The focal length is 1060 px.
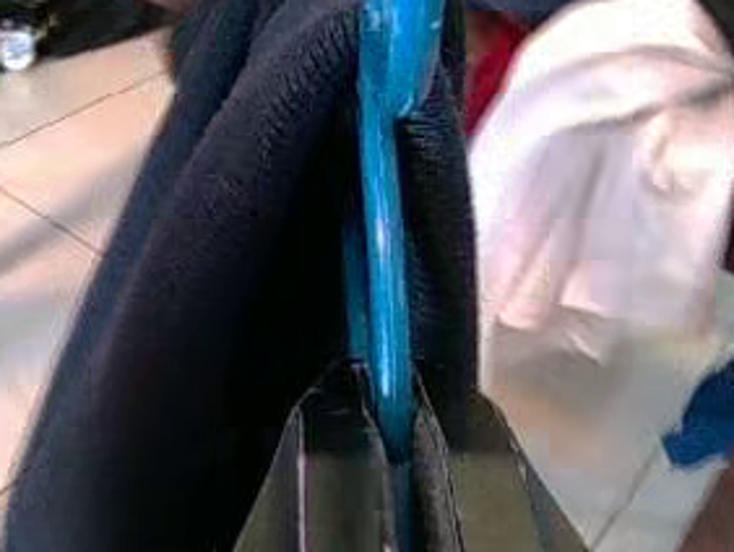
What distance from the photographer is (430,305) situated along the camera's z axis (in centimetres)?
9.7

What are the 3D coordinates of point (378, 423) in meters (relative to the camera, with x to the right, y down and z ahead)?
(0.001, 0.012, 0.089)

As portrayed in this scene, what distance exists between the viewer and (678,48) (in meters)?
0.576

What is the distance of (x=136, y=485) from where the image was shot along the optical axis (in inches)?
4.28

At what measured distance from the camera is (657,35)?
1.897 ft

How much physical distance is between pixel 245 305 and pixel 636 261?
551 millimetres

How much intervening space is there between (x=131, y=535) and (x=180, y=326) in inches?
0.98

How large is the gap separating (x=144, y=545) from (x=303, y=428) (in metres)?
0.035

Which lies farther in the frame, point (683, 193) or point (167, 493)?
point (683, 193)

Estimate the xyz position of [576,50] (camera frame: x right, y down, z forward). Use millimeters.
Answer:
(115, -125, 582)

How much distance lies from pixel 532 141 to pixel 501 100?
3.0 centimetres

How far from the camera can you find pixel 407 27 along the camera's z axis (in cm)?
8.7

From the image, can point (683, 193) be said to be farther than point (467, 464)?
Yes

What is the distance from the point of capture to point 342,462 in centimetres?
8.3

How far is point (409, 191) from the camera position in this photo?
3.62 inches

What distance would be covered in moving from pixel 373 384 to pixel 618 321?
0.574 meters

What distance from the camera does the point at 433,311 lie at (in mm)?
97

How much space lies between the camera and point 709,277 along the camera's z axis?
613 mm

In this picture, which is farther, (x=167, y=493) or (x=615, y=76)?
(x=615, y=76)

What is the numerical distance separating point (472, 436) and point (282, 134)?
3.2 centimetres

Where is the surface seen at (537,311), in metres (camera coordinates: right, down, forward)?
(0.104, 0.021, 0.650)
